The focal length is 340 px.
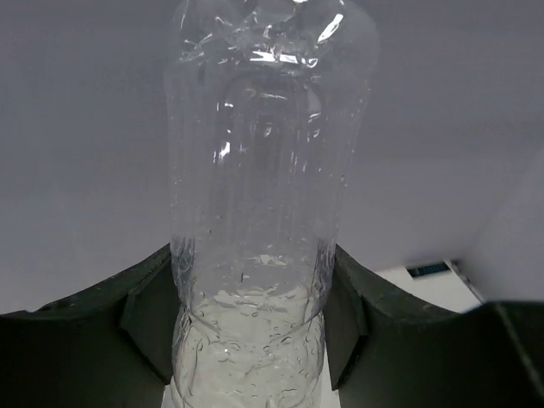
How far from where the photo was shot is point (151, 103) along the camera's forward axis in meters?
0.378

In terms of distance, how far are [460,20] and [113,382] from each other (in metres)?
0.504

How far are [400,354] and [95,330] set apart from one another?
0.055 meters

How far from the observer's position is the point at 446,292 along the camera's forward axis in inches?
29.96

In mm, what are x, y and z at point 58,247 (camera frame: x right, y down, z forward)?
(-305, 62, 472)

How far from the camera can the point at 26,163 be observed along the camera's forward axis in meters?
0.383

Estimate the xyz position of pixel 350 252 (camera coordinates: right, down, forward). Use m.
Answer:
(0.156, 0.096, 0.670)

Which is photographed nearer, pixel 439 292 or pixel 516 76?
pixel 516 76

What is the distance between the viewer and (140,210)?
47.0 cm

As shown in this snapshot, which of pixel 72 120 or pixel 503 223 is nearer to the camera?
pixel 72 120

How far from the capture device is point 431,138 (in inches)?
20.82

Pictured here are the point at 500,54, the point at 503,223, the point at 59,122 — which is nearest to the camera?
the point at 59,122

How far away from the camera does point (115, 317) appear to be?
0.235 feet

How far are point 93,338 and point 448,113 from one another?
0.558 m

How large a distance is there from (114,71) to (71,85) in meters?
0.046

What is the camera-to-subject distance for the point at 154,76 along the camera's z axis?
36.0 cm

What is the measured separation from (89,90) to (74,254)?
25.6 centimetres

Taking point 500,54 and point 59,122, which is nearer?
point 59,122

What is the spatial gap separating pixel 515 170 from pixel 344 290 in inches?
27.95

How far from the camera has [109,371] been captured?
0.069m

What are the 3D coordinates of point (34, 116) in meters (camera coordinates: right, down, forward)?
(-0.254, -0.093, 0.353)

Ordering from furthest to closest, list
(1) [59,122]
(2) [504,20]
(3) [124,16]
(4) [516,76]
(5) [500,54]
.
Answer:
(4) [516,76], (5) [500,54], (2) [504,20], (1) [59,122], (3) [124,16]

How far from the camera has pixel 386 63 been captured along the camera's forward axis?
0.423m
